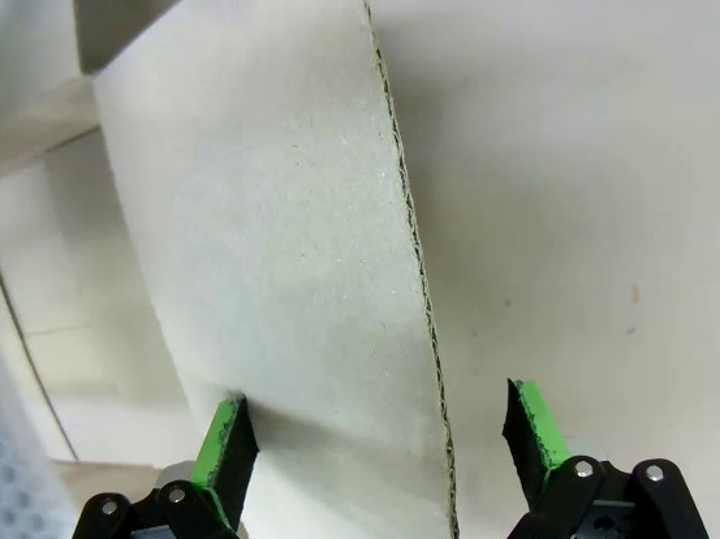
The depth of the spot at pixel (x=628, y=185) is 23 centimetres.
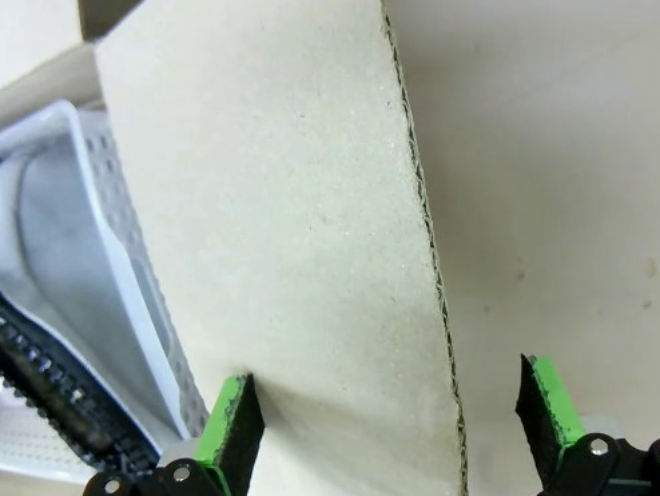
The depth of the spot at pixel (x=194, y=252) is 14 centimetres.
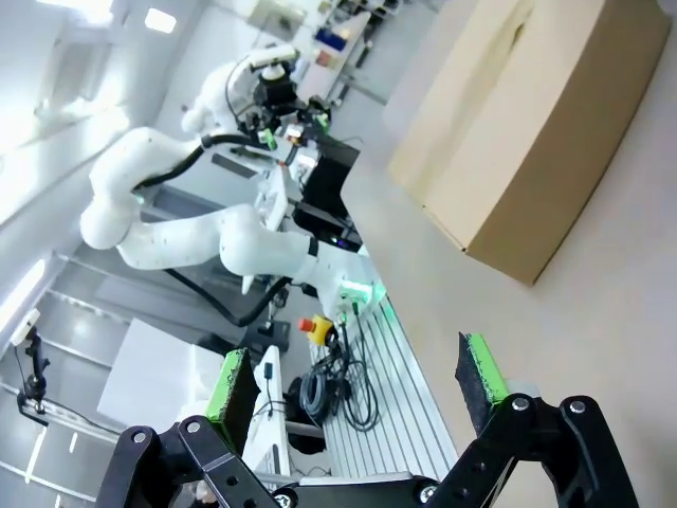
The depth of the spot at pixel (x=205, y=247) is 79 centimetres.
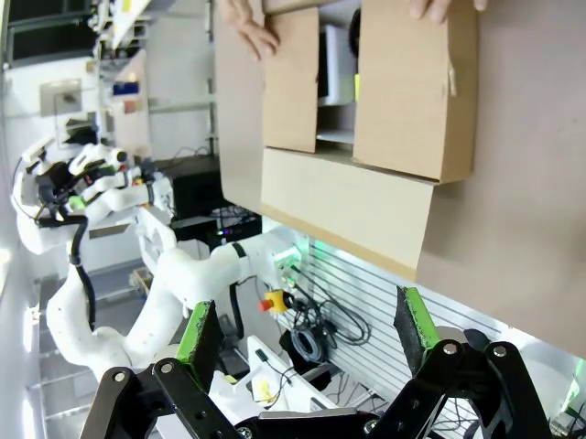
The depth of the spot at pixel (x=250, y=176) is 87 centimetres.
